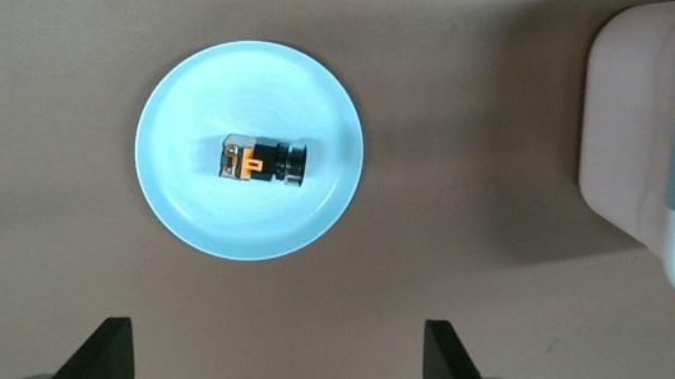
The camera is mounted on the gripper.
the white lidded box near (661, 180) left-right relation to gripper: Right.
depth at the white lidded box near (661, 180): 35 centimeters.
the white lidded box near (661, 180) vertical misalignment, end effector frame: Up 3 centimeters.
